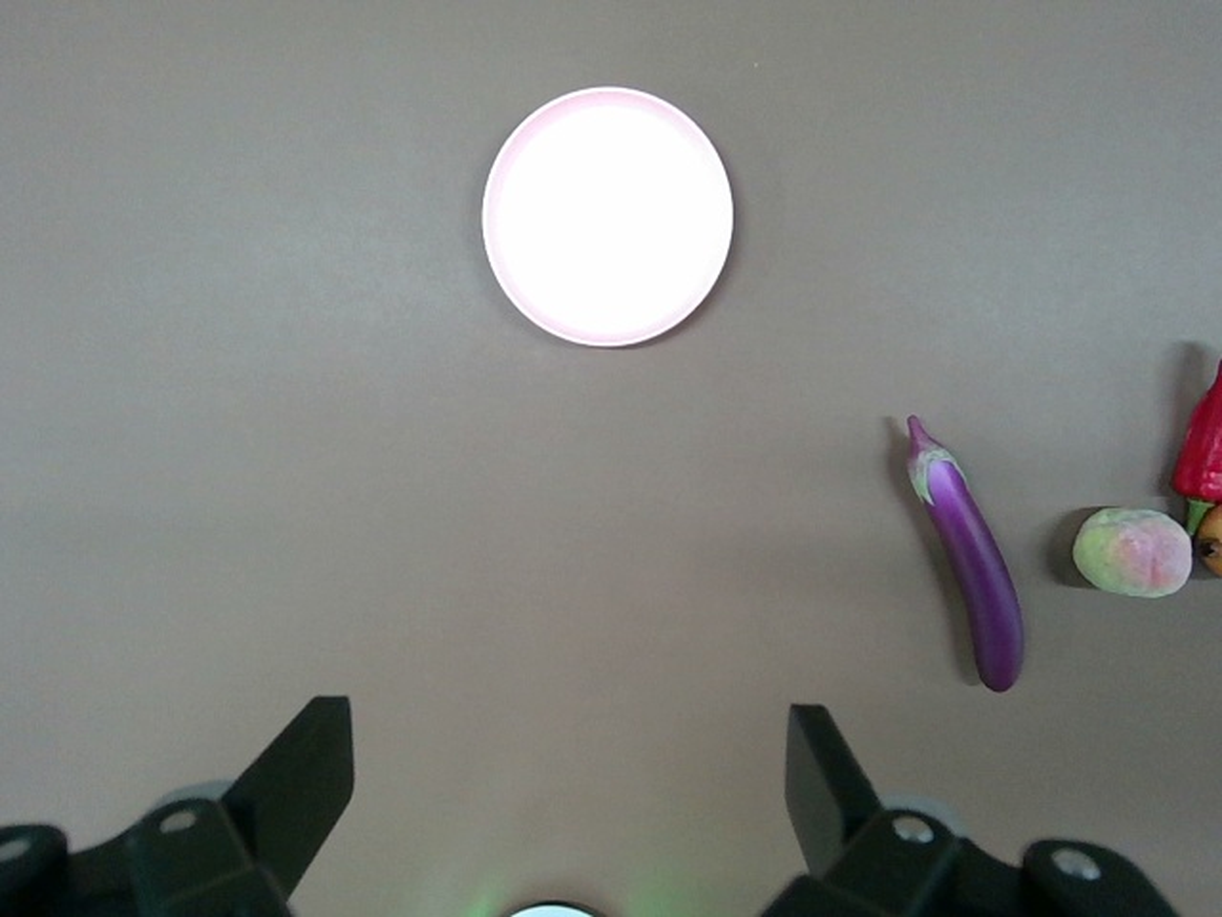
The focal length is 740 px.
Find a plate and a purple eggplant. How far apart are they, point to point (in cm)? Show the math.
Plate: at (608, 205), depth ≈ 59.8 cm
Purple eggplant: at (995, 616), depth ≈ 61.1 cm
Gap across the image ≈ 46.5 cm
Depth gap = 61.1 − 59.8 = 1.3 cm
Straight-line distance = √(gap across the image² + depth gap²) = √(46.5² + 1.3²) = 46.5 cm
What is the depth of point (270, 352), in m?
0.639
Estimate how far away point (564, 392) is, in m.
0.632
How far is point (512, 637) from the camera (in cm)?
67.1
